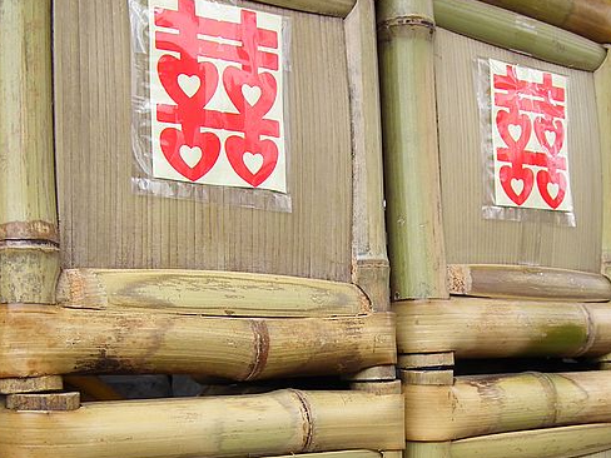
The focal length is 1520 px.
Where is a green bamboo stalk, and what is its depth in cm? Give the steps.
Position in the image: (516, 33)
Endpoints: (433, 5), (602, 60)
Size in pixels = sqrt((602 - 433)^2 + (60 - 5)^2) = 178 px
Actual size ≈ 18.4 cm
Distance = focal length * actual size / size in pixels = 1520 * 18.4 / 178 = 157.1 cm
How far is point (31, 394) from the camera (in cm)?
125.9
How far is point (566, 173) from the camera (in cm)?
161.7
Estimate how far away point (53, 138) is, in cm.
128.2
